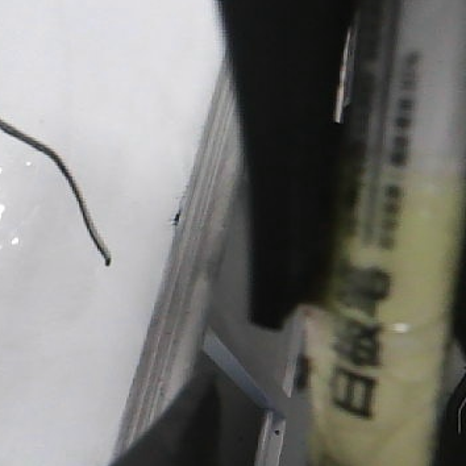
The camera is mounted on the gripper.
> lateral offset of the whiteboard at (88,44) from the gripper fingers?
Left 74 mm.
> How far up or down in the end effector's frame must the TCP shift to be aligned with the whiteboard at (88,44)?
Up 53 mm.
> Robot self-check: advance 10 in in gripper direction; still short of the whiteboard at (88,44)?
No.
